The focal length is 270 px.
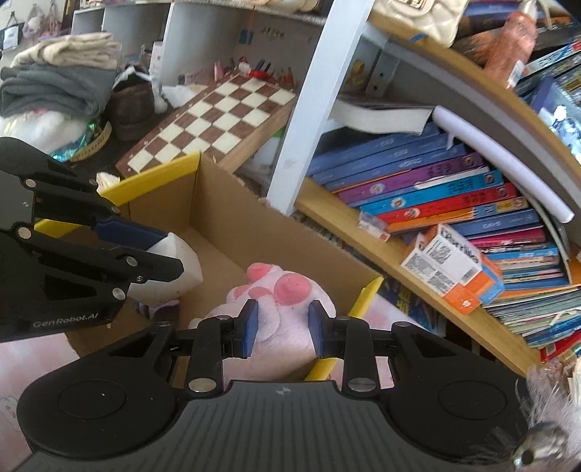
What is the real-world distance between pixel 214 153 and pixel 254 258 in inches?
6.07

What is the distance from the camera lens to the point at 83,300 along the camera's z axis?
8.6 centimetres

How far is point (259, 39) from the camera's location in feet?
1.850

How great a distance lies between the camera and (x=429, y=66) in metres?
0.292

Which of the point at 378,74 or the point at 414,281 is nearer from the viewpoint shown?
the point at 414,281

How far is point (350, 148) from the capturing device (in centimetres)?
39.8

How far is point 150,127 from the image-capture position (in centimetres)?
38.8

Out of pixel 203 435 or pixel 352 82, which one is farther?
pixel 352 82

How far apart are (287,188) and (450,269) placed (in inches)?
10.42

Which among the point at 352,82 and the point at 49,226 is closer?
the point at 49,226

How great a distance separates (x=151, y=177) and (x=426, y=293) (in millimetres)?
391

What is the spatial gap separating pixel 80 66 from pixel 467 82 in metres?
0.569

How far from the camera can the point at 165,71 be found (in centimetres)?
50.0

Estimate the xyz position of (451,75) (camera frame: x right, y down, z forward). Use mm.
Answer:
(246, -239, 276)

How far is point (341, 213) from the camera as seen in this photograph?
0.424 metres

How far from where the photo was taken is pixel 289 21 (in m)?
0.503

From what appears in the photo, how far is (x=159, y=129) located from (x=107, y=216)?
0.953 feet

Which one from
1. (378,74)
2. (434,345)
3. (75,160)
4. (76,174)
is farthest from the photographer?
(378,74)

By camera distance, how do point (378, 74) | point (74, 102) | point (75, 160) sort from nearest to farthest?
1. point (74, 102)
2. point (75, 160)
3. point (378, 74)

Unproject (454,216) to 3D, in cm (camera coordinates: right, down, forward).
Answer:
(25.1, -3.7, 33.4)

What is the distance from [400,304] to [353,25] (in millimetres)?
451

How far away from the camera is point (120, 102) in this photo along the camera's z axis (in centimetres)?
33.2

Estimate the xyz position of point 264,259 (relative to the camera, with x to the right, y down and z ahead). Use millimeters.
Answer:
(-18, 20, 303)
